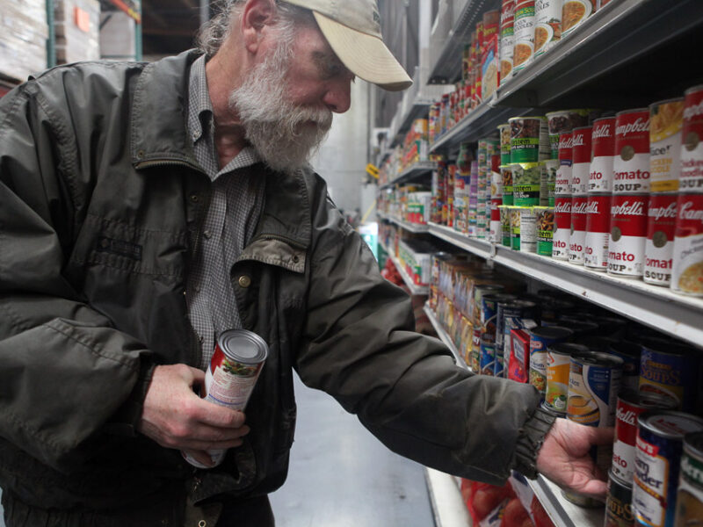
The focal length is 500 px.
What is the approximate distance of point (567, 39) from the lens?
974mm

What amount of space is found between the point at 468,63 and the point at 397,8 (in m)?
6.90

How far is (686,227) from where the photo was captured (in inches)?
27.7

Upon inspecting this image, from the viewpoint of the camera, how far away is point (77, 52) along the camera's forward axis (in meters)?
4.07

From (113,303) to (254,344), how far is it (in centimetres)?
36

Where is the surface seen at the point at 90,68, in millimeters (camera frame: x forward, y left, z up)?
(1264, 661, 494)

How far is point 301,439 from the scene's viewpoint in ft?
10.6

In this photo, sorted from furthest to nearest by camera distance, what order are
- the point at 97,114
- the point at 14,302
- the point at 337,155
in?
1. the point at 337,155
2. the point at 97,114
3. the point at 14,302

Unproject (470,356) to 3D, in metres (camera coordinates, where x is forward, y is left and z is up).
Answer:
(2.16, -0.51, -0.40)

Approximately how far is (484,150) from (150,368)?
4.76 ft

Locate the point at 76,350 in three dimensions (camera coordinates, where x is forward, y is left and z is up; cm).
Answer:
(99, 54, -17)

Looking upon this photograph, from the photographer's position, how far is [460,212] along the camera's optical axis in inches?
92.9

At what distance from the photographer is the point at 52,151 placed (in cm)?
113

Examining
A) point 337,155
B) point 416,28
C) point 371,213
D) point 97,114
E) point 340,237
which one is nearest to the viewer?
point 97,114

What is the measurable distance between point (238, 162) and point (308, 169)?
0.90 feet

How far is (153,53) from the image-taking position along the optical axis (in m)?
10.2

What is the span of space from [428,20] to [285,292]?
10.2 feet

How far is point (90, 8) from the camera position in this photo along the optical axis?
4336 mm

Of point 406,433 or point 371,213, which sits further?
point 371,213

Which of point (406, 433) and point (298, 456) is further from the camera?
point (298, 456)

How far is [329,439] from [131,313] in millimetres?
2330

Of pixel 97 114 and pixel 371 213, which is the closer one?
pixel 97 114

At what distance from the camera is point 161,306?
3.89 feet
